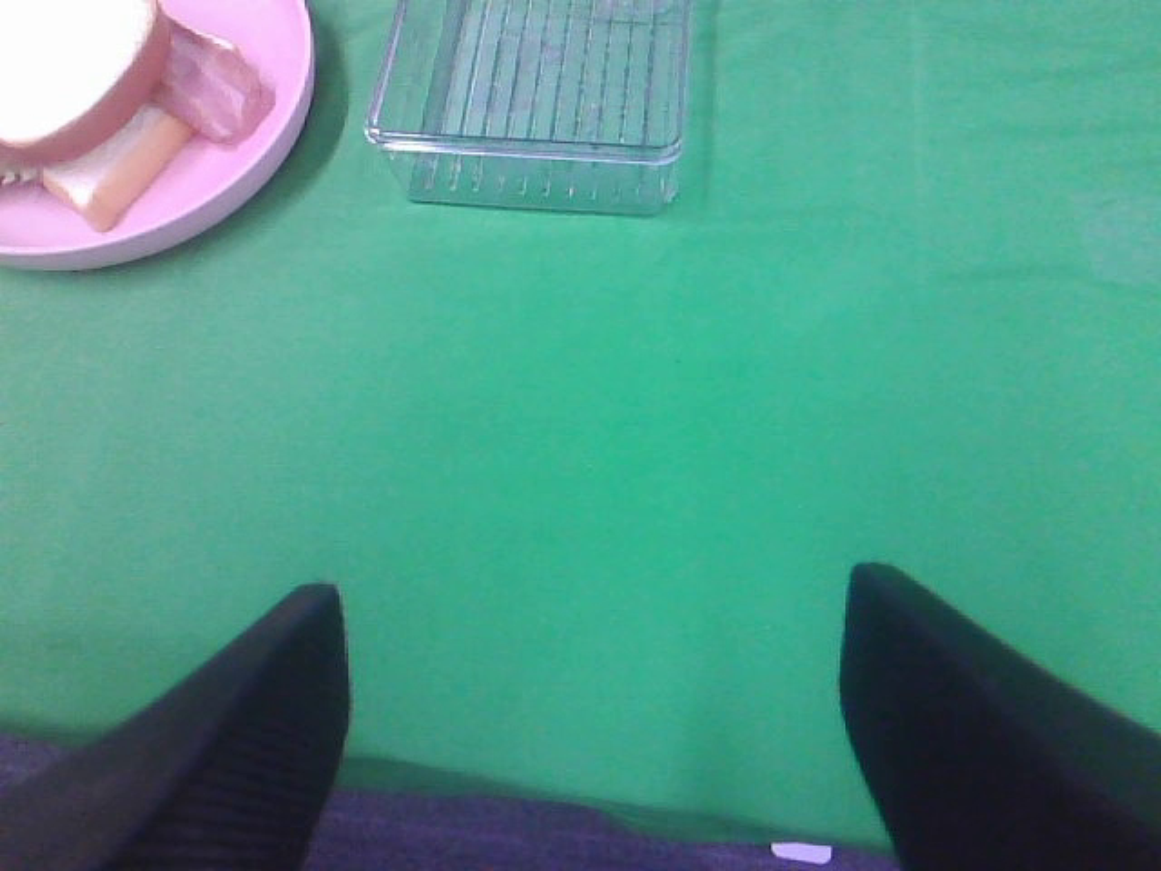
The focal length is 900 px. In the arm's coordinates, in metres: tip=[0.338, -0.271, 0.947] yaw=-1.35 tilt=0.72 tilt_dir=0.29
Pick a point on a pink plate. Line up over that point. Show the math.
Pink plate: at (207, 180)
Spot straight below the gripper: (597, 702)
Offset right in the picture ≈ -0.176 m
Offset up in the picture ≈ 0.226 m
Picture right, in the arm's axes = (cos(yaw), sin(yaw)) = (cos(-1.35), sin(-1.35)) = (0.219, -0.976)
Picture up, in the arm's axes = (-sin(yaw), cos(yaw)) = (0.976, 0.219)
Move = offset right × picture right + offset up × picture up = -0.176 × (0.219, -0.976) + 0.226 × (0.976, 0.219) = (0.182, 0.221) m
Goal = tip + move = (0.338, -0.271) + (0.182, 0.221) = (0.520, -0.050) m
Length of the move = √(0.182² + 0.221²) = 0.286 m
Lined up already (within 0.02 m)? 0.286 ≥ 0.02, so no
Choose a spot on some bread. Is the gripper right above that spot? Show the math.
Bread: at (82, 62)
Spot straight below the gripper: (597, 702)
Offset right in the picture ≈ -0.215 m
Offset up in the picture ≈ 0.254 m
Picture right, in the arm's axes = (cos(yaw), sin(yaw)) = (cos(-1.35), sin(-1.35)) = (0.219, -0.976)
Picture up, in the arm's axes = (-sin(yaw), cos(yaw)) = (0.976, 0.219)
Move = offset right × picture right + offset up × picture up = -0.215 × (0.219, -0.976) + 0.254 × (0.976, 0.219) = (0.201, 0.265) m
Goal = tip + move = (0.338, -0.271) + (0.201, 0.265) = (0.539, -0.006) m
Length of the move = √(0.201² + 0.265²) = 0.333 m
Lined up (within 0.02 m)? 0.333 ≥ 0.02, so no
